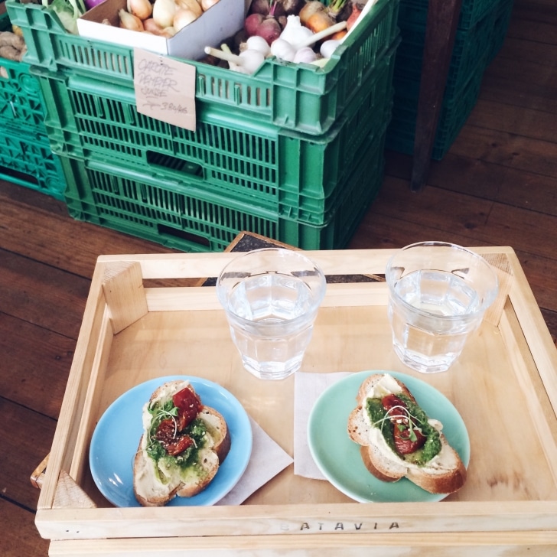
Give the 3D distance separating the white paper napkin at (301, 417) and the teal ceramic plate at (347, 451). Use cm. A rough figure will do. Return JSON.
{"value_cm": 6}
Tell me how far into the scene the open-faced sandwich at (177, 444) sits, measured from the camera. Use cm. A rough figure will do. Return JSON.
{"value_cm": 94}
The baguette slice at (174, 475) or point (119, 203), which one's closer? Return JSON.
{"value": "baguette slice at (174, 475)"}
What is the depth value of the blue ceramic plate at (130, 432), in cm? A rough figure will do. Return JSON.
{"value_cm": 97}
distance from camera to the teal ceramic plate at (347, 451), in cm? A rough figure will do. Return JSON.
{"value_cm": 96}
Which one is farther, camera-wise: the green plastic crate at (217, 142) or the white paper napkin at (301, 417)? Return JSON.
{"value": "green plastic crate"}
